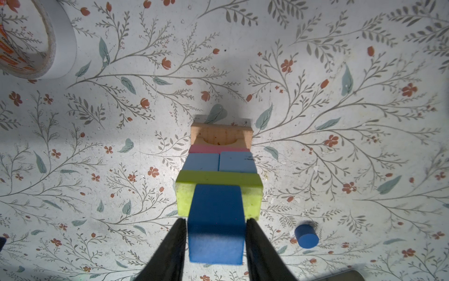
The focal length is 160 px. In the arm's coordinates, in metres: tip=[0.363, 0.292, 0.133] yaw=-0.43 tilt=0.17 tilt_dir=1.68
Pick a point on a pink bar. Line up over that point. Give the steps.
Pink bar: at (214, 149)
Spot straight below the gripper: (214, 226)
Gap right in the picture: about -0.007 m
Gap up in the picture: about 0.018 m
Picture right, in the arm's axes = (cos(yaw), sin(yaw)) = (cos(-0.43), sin(-0.43)) = (0.909, -0.417)
Picture up, in the arm's axes = (-sin(yaw), cos(yaw)) = (0.417, 0.909)
Move = gap right * picture right + gap up * picture up = -0.007 * (0.909, -0.417) + 0.018 * (0.417, 0.909) = (0.001, 0.019) m
New position = tip + move = (0.363, 0.292) + (0.001, 0.019) = (0.364, 0.311) m
Distance to move = sqrt(0.001^2 + 0.019^2) = 0.019 m
Lined up to begin with (within 0.02 m)? 0.019 < 0.02, so yes
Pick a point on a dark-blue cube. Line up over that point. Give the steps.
Dark-blue cube: at (215, 221)
Spot straight below the gripper: (214, 226)
Gap right in the picture: about 0.001 m
Gap up in the picture: about 0.014 m
Picture right, in the arm's axes = (cos(yaw), sin(yaw)) = (cos(-0.43), sin(-0.43)) = (0.909, -0.417)
Picture up, in the arm's axes = (-sin(yaw), cos(yaw)) = (0.417, 0.909)
Move = gap right * picture right + gap up * picture up = 0.001 * (0.909, -0.417) + 0.014 * (0.417, 0.909) = (0.007, 0.012) m
New position = tip + move = (0.363, 0.292) + (0.007, 0.012) = (0.370, 0.304) m
Distance to move = sqrt(0.007^2 + 0.012^2) = 0.014 m
Lined up to begin with (within 0.02 m)? 0.014 < 0.02, so yes
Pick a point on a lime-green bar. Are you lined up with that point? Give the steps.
Lime-green bar: at (248, 180)
Spot straight below the gripper: (214, 226)
Gap right in the picture: about 0.021 m
Gap up in the picture: about 0.016 m
Picture right, in the arm's axes = (cos(yaw), sin(yaw)) = (cos(-0.43), sin(-0.43)) = (0.909, -0.417)
Picture up, in the arm's axes = (-sin(yaw), cos(yaw)) = (0.417, 0.909)
Move = gap right * picture right + gap up * picture up = 0.021 * (0.909, -0.417) + 0.016 * (0.417, 0.909) = (0.026, 0.006) m
New position = tip + move = (0.363, 0.292) + (0.026, 0.006) = (0.389, 0.298) m
Distance to move = sqrt(0.026^2 + 0.006^2) = 0.027 m
Lined up (within 0.02 m)? 0.027 >= 0.02, so no
